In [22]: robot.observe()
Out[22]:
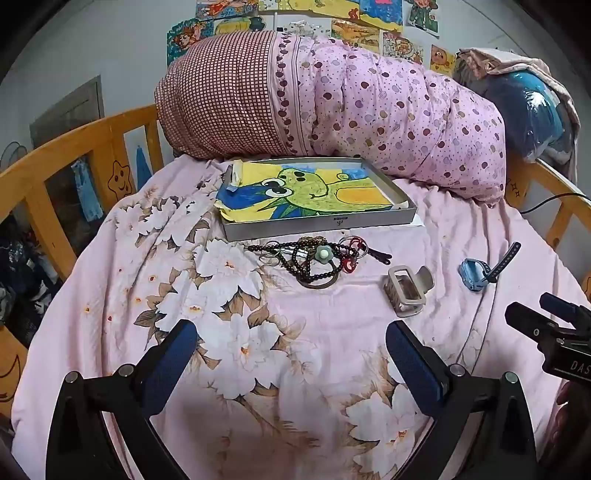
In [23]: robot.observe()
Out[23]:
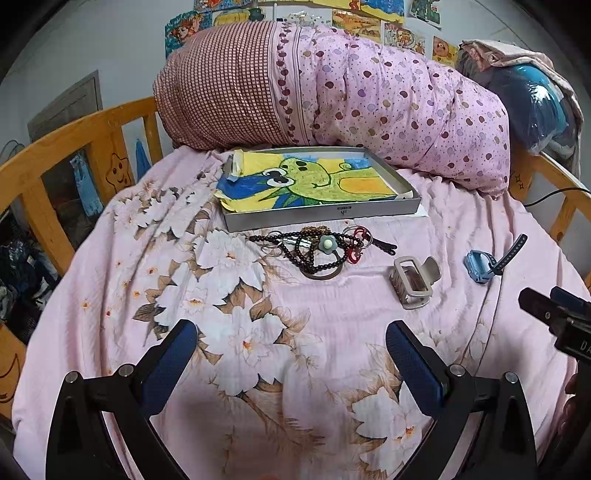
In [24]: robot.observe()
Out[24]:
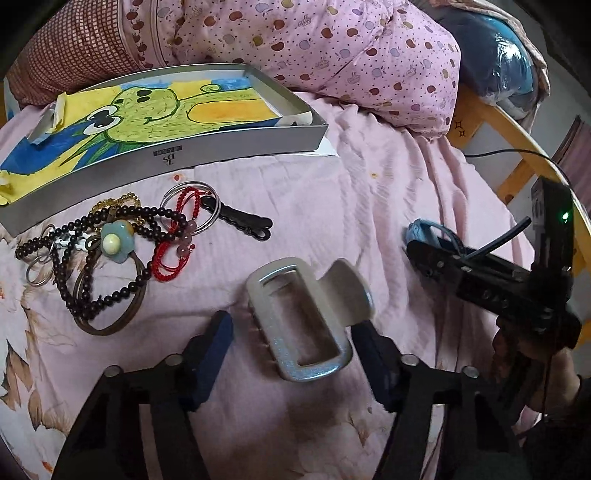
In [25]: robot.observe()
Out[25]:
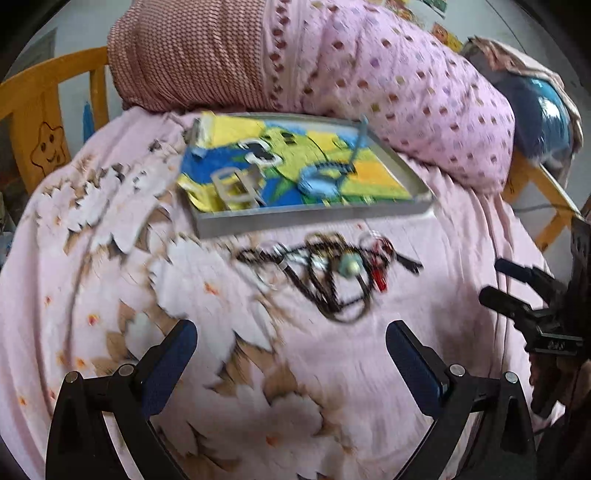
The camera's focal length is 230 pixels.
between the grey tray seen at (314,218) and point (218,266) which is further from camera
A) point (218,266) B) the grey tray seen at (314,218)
B
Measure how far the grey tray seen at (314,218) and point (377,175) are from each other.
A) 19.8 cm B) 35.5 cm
A
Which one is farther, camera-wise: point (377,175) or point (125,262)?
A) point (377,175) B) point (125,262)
A
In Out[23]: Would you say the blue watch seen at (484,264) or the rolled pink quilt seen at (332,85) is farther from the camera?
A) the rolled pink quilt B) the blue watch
A
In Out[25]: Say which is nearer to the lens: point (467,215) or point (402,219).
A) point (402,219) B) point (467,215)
A
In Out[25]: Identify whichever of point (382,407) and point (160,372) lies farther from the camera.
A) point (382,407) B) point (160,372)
A
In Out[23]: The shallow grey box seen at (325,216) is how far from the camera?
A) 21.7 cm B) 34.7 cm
B
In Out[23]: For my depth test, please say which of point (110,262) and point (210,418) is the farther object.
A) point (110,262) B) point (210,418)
A
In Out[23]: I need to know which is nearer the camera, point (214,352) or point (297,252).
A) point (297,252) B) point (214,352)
B
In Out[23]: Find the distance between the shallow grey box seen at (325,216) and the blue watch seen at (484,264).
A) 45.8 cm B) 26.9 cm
B
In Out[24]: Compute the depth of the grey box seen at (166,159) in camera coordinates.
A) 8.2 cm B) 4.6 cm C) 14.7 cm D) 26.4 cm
C
